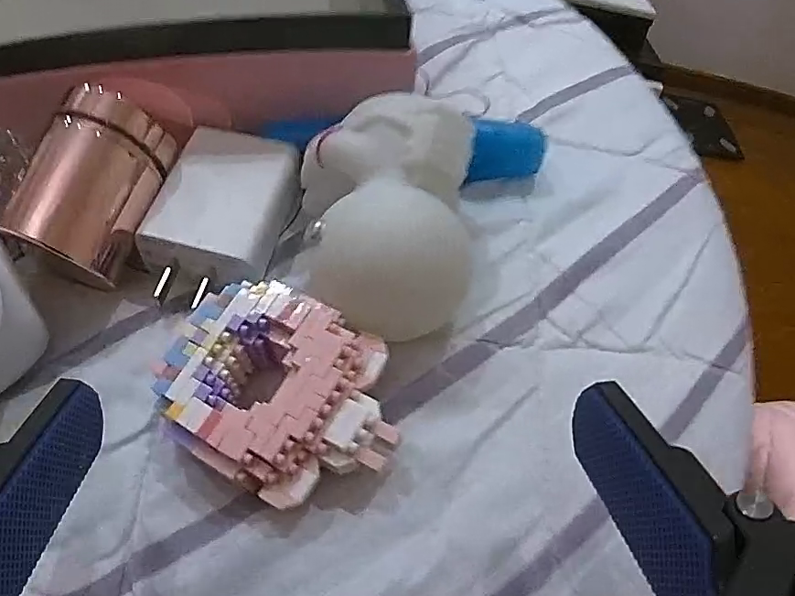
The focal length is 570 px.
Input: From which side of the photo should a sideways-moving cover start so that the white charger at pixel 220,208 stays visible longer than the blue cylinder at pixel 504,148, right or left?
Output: right
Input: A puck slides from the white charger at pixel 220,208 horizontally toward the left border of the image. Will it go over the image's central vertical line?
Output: no
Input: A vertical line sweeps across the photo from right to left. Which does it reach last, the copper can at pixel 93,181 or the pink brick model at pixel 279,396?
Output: the copper can
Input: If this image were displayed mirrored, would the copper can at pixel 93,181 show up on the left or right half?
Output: right
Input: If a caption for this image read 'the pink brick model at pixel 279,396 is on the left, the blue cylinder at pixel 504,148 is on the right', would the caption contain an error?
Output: no
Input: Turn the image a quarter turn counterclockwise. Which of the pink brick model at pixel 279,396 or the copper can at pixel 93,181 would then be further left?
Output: the copper can
